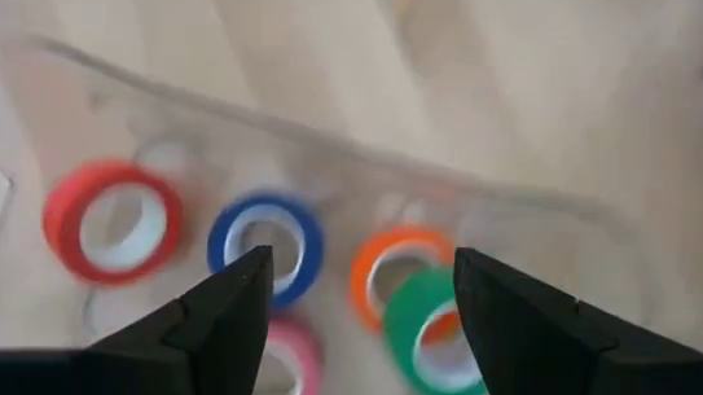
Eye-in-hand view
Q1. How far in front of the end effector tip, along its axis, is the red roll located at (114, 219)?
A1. Something like 0.133 m.

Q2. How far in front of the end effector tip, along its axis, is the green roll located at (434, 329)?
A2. Something like 0.064 m.

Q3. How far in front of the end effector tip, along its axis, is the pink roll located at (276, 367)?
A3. Something like 0.096 m.

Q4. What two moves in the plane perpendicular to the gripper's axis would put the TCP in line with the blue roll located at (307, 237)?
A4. You'd move 0.021 m left and 0.040 m down.

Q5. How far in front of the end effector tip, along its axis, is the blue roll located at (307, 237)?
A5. Something like 0.096 m.

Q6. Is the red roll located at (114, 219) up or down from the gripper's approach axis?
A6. The gripper should go down.

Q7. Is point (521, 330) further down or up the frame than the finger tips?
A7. Point (521, 330) is further down in the frame.

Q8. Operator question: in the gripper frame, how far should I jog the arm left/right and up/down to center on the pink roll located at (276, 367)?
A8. Go 0.041 m left and 0.123 m down.

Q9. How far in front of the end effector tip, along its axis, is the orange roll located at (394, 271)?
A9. Something like 0.098 m.

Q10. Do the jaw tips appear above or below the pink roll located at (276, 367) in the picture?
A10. In the picture, the jaw tips are above the pink roll located at (276, 367).

